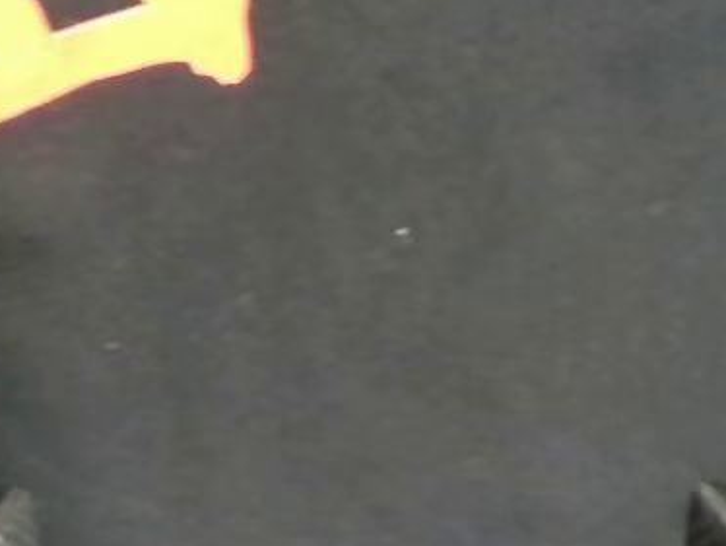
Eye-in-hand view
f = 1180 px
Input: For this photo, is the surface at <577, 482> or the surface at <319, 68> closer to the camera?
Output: The surface at <319, 68>.
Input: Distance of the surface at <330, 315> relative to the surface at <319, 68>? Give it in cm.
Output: About 3.3 centimeters.
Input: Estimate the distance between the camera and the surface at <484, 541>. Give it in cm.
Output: About 17.7 centimeters.
